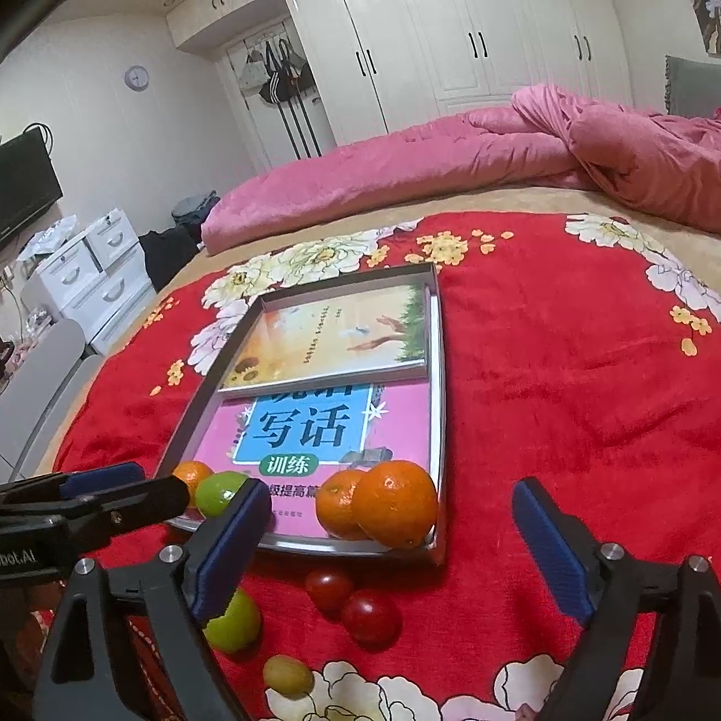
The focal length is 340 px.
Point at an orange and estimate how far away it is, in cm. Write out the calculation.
Pixel: (396, 497)
Endpoints: (361, 479), (432, 526)
Size in the image = √((432 − 361)² + (526 − 479)²) = 85 px
True size ≈ 4.0 cm
Distance from the camera = focal length × true size / size in the image = 340 × 4.0 / 85 = 16.0 cm
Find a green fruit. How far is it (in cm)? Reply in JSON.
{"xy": [217, 489], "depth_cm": 18.9}
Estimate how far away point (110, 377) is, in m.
0.410
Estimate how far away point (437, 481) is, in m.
0.177
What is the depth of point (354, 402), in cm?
27.3
